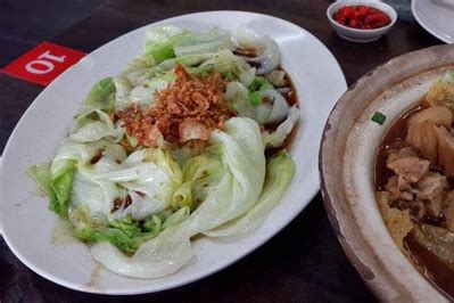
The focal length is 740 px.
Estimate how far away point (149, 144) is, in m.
0.623
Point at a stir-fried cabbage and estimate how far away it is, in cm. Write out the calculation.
Pixel: (168, 174)
Edges: (80, 238), (278, 60)
Span in the image = √((278 − 80)² + (238 − 60)²) = 266 px
Physical span ≈ 22.0 cm
Distance = focal length × physical span ÷ span in the image = 740 × 22.0 ÷ 266 = 61.2 cm
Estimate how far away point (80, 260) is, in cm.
54.7
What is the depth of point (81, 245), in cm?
55.9
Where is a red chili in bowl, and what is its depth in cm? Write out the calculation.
Pixel: (361, 17)
Edges: (333, 15), (390, 19)
Span in the image = √((390 − 333)² + (19 − 15)²) = 57 px
Physical span ≈ 5.8 cm
Distance = focal length × physical span ÷ span in the image = 740 × 5.8 ÷ 57 = 75.3 cm
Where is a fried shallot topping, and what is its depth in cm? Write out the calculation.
Pixel: (181, 111)
Edges: (128, 132), (223, 95)
Span in the image = √((223 − 128)² + (132 − 95)²) = 102 px
Physical span ≈ 8.9 cm
Distance = focal length × physical span ÷ span in the image = 740 × 8.9 ÷ 102 = 64.6 cm
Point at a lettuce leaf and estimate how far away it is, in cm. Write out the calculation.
Pixel: (206, 213)
Edges: (122, 275), (261, 145)
Span in the image = √((261 − 122)² + (275 − 145)²) = 190 px
Physical span ≈ 14.8 cm
Distance = focal length × physical span ÷ span in the image = 740 × 14.8 ÷ 190 = 57.6 cm
